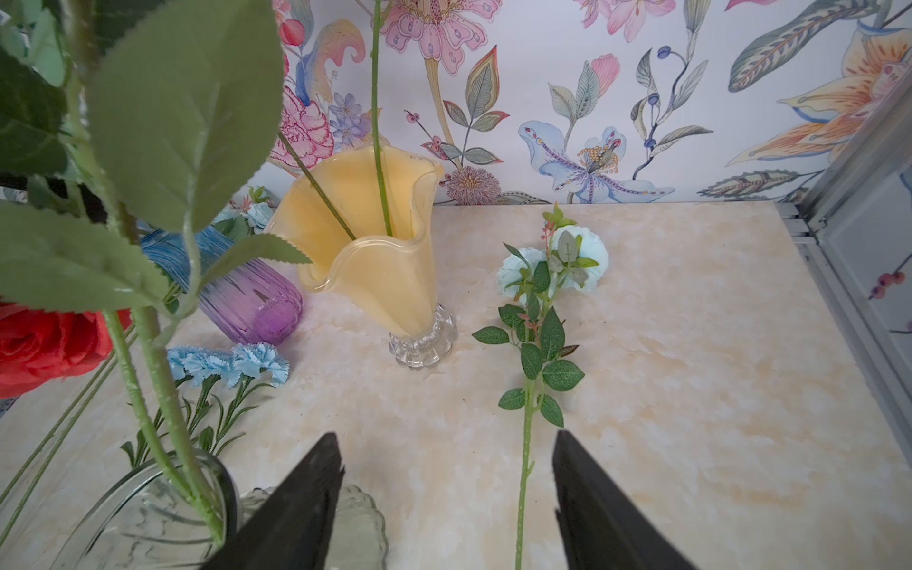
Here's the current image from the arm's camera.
Question: From the wrist camera's view, if the gripper slides left, is it moving toward or away from the yellow vase?
Answer: toward

Question: From the camera's view, which side of the yellow vase, left or right, is farther from the gripper?
Answer: left

